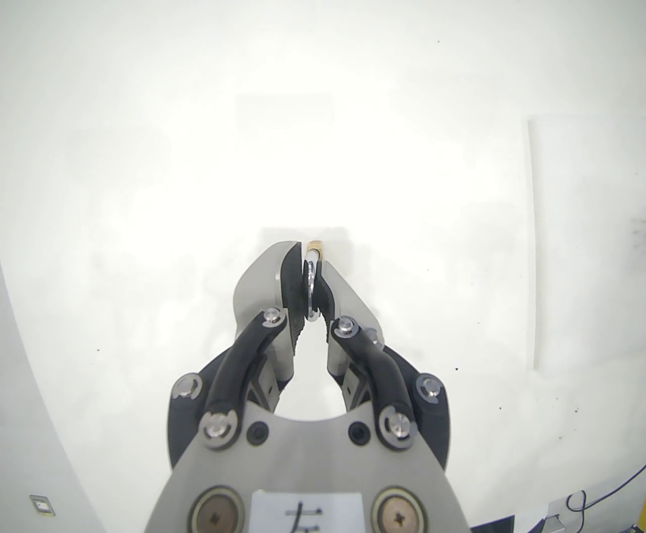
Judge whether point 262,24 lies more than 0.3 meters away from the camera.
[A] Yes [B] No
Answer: B
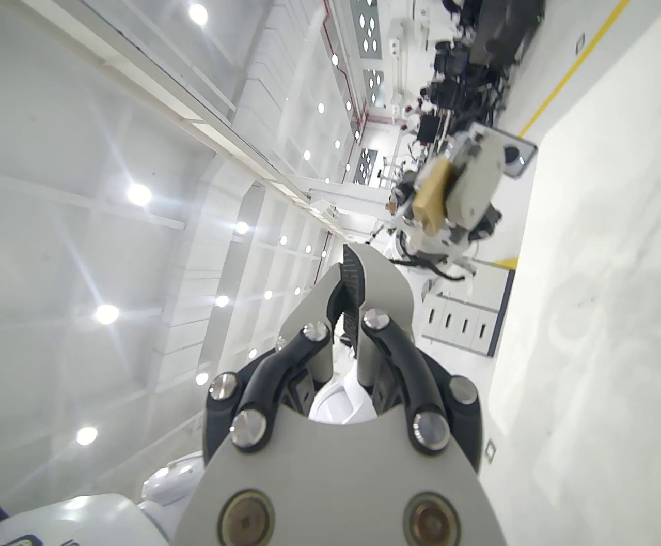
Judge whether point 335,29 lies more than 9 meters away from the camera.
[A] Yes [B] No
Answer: B
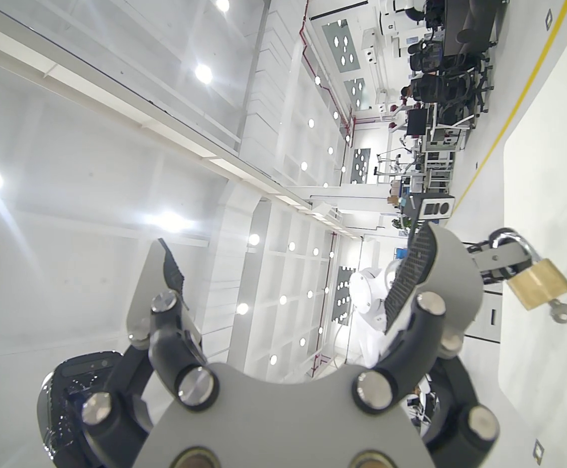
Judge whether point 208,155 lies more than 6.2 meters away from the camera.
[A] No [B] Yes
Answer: A
